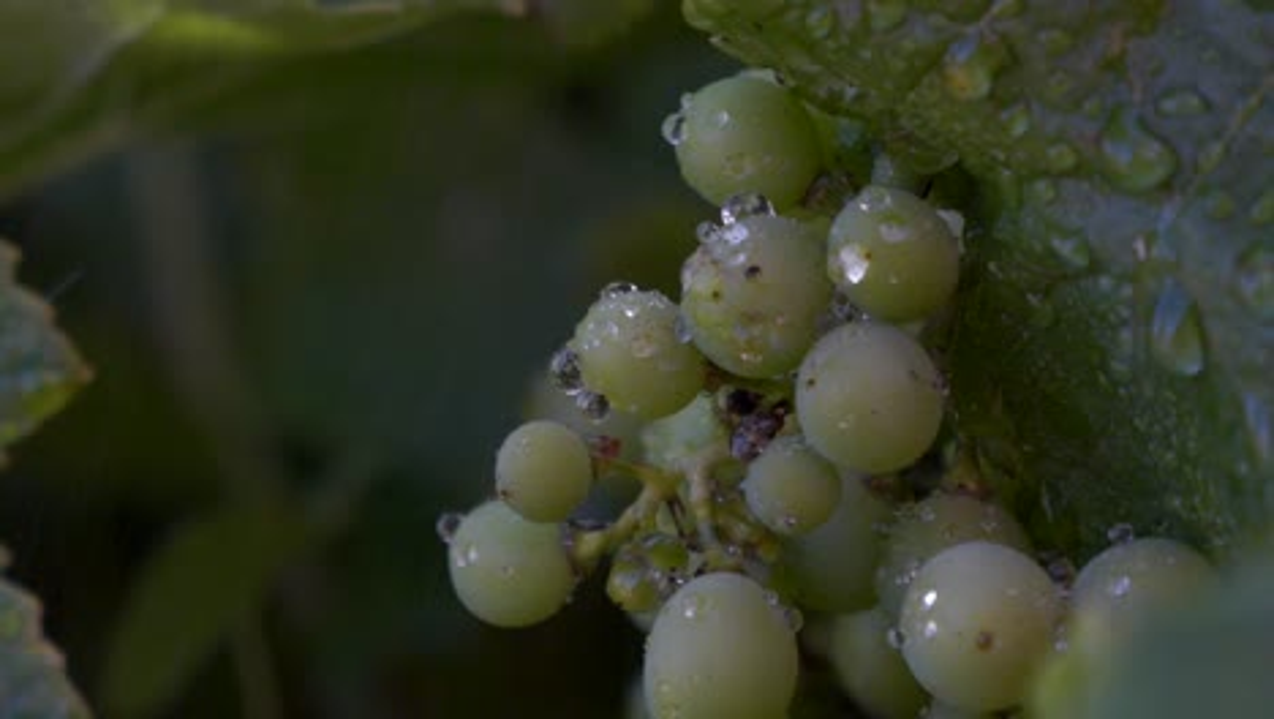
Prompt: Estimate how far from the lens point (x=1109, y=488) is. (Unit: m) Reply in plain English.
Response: 0.242 m or so.

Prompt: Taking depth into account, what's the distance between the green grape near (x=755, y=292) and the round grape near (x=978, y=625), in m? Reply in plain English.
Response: Best guess: 0.032 m.

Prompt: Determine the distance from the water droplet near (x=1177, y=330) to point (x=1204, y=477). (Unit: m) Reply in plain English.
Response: ~0.012 m

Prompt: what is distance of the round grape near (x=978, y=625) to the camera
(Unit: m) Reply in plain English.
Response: 0.219 m.

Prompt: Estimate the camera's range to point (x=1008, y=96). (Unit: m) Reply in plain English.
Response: About 0.234 m from the camera.

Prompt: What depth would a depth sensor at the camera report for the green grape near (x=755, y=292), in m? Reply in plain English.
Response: Estimated at 0.232 m.

